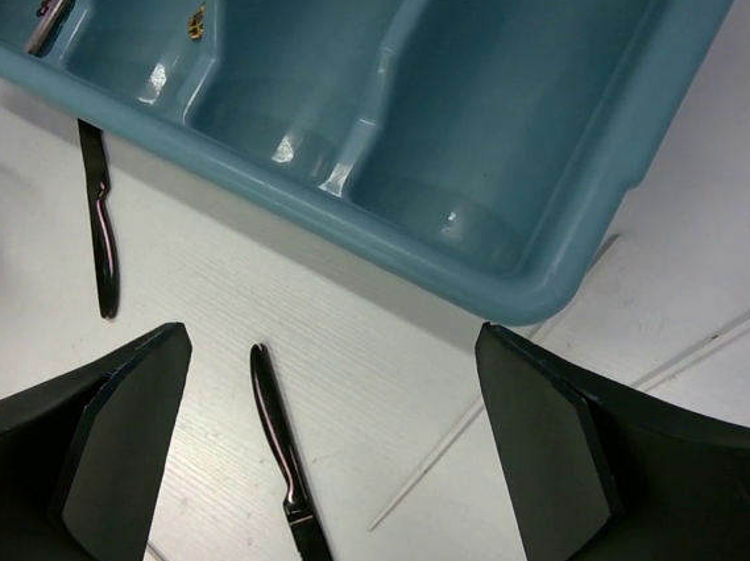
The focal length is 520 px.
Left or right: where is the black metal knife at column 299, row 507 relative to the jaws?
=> left
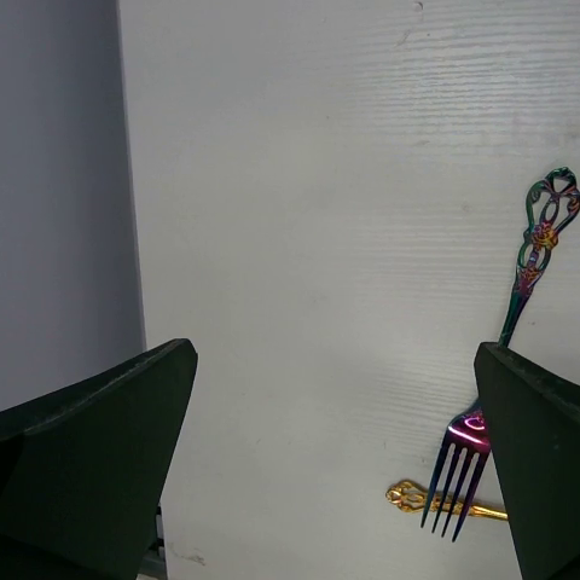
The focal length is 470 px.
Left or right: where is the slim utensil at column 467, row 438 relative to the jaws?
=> right
